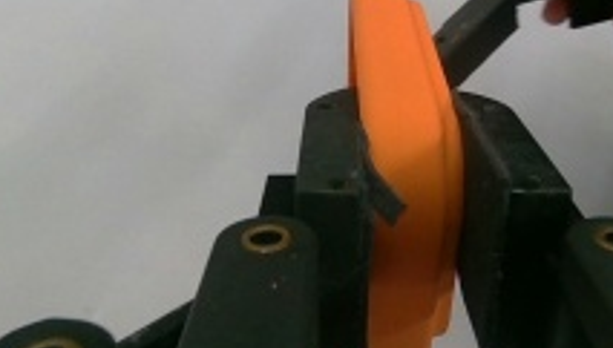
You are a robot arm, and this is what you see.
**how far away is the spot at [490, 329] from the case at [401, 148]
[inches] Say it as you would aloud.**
one inch

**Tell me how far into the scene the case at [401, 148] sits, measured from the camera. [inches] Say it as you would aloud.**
four inches

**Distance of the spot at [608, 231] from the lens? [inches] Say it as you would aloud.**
three inches

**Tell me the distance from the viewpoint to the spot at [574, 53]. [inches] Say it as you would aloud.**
seventeen inches

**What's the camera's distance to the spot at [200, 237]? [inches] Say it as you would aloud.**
eleven inches

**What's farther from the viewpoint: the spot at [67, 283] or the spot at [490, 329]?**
the spot at [67, 283]

